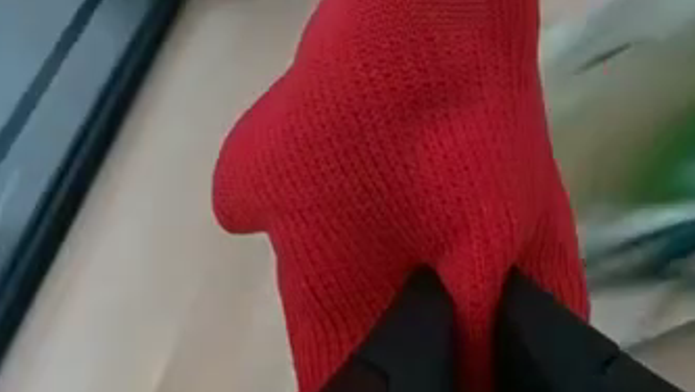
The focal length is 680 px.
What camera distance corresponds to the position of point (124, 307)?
0.439m

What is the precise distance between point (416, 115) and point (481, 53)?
0.014 m

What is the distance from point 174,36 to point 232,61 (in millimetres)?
74

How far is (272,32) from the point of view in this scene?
0.569 m

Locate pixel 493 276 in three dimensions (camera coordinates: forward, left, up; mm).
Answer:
(95, -21, -11)

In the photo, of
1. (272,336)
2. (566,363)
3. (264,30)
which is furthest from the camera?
(264,30)

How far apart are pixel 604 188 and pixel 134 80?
0.377 metres

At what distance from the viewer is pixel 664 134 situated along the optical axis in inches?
16.27

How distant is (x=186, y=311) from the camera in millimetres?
426

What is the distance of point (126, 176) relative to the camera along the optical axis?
50.7 cm

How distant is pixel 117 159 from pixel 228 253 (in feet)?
0.451

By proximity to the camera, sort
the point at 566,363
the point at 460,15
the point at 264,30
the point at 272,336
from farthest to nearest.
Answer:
the point at 264,30, the point at 272,336, the point at 460,15, the point at 566,363

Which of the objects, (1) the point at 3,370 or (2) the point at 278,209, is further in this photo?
(1) the point at 3,370

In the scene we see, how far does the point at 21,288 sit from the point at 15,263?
18 millimetres

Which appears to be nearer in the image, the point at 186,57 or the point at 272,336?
the point at 272,336

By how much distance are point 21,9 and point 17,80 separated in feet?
1.226

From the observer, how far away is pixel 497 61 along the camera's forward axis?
0.339 feet

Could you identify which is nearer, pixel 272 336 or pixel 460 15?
pixel 460 15

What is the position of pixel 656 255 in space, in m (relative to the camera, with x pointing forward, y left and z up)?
(0.370, -0.174, -0.034)

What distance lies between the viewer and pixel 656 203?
0.387 meters

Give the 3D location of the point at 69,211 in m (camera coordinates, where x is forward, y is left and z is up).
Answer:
(0.492, 0.196, -0.011)

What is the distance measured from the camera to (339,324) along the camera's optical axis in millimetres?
106

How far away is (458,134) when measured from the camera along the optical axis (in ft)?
0.331
